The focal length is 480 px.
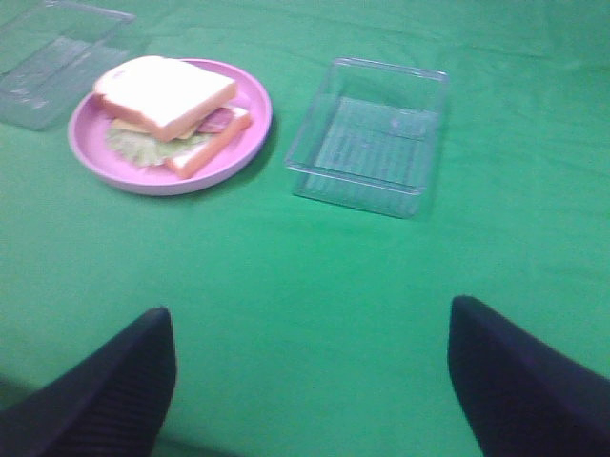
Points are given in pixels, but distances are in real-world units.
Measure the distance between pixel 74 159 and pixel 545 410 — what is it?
517 mm

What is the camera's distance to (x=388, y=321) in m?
0.385

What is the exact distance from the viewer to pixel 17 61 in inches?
24.21

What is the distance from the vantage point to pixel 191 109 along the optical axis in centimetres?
48.2

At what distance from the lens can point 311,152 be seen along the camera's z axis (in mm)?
513

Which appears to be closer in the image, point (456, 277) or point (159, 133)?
point (456, 277)

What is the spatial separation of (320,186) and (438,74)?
0.202 metres

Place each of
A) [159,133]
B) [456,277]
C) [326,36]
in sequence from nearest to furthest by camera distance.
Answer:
1. [456,277]
2. [159,133]
3. [326,36]

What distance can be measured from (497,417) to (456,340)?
0.071ft

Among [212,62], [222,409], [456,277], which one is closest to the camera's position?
[222,409]

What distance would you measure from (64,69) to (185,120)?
0.783 ft

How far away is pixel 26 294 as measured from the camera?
0.399 m

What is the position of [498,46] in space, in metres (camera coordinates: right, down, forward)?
(0.264, -0.227, 0.659)

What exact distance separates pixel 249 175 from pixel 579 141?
366 millimetres

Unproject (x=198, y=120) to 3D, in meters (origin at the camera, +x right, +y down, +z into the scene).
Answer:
(-0.110, -0.094, 0.493)

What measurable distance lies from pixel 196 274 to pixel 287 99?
0.857 ft

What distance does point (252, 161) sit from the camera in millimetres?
505

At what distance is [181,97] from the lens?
19.34 inches

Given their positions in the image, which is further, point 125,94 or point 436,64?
point 436,64

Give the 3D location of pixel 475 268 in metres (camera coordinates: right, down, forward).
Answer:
(0.149, 0.050, 0.421)

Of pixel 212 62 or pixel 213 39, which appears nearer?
pixel 212 62

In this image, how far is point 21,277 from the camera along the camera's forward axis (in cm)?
41.0

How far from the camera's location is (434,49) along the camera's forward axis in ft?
2.143
